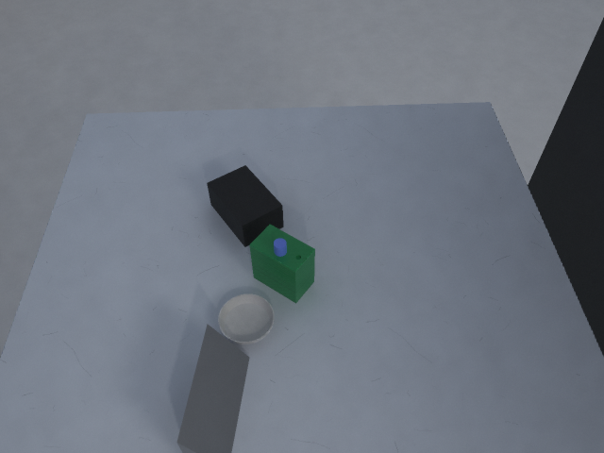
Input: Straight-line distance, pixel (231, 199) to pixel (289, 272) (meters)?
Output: 0.154m
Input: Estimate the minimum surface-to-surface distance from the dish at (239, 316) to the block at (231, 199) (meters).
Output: 0.085m
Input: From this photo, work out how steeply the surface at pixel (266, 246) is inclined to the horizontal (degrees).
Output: 1 deg
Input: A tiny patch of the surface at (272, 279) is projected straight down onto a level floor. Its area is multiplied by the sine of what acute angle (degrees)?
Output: 0 deg
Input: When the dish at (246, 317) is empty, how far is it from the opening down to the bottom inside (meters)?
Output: 0.012m
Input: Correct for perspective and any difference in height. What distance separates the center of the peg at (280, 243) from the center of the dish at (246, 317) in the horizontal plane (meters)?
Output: 0.071m
